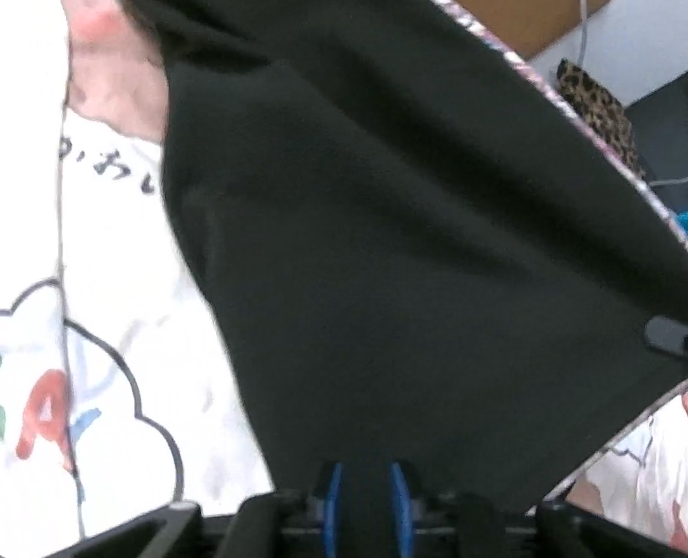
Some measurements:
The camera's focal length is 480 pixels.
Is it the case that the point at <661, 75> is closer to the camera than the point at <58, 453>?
no
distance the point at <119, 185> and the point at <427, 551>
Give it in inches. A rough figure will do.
about 9 inches
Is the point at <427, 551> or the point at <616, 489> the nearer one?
the point at <427, 551>
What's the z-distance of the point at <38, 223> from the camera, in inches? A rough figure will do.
about 7 inches
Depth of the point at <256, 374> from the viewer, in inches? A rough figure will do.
about 9 inches
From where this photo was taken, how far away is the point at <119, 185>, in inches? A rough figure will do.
about 9 inches
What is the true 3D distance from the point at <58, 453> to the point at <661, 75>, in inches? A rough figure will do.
about 34 inches
